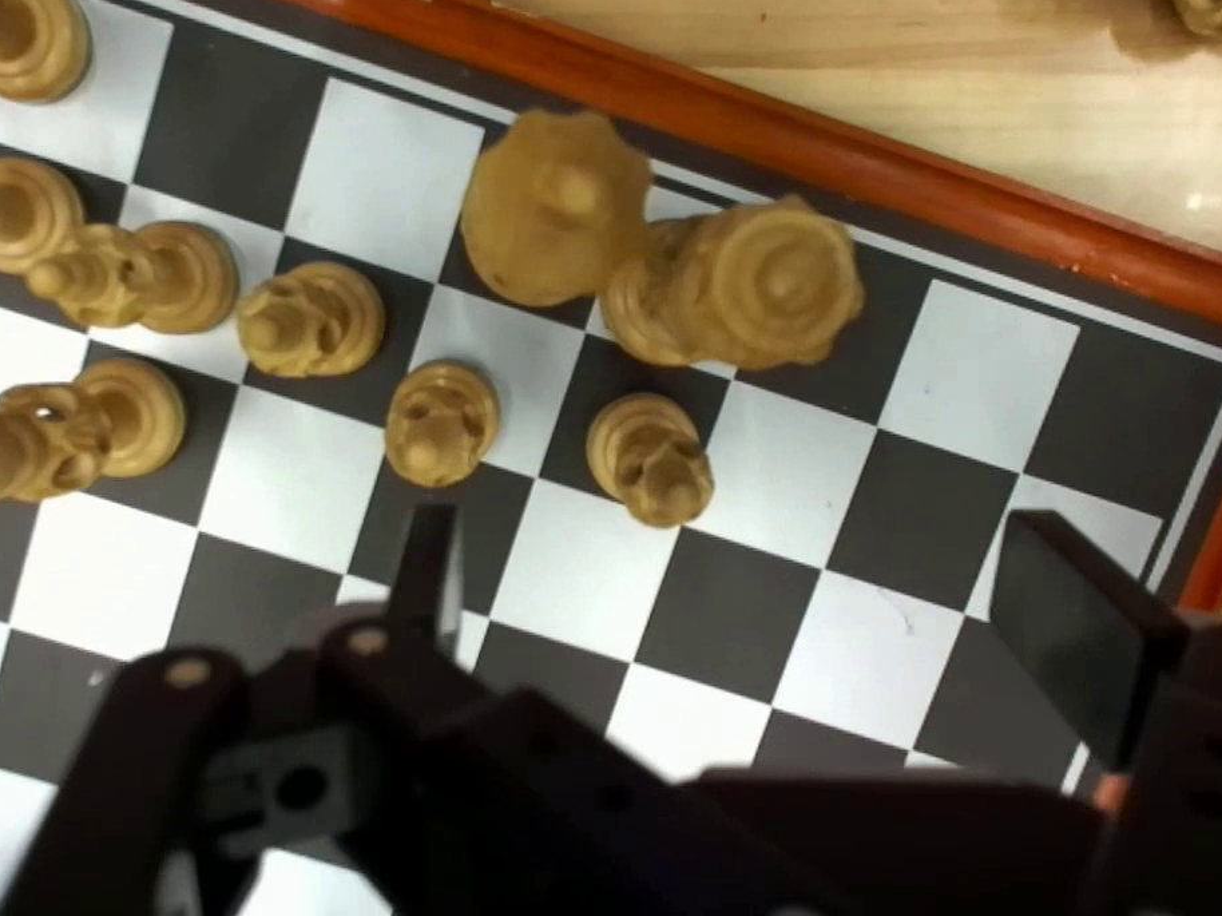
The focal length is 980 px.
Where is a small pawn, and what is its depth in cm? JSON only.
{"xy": [440, 423], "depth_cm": 21.6}
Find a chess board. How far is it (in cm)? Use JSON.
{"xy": [768, 639], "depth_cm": 26.0}
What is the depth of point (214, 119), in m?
0.240
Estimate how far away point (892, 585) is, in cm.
25.9
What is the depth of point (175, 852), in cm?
8.4
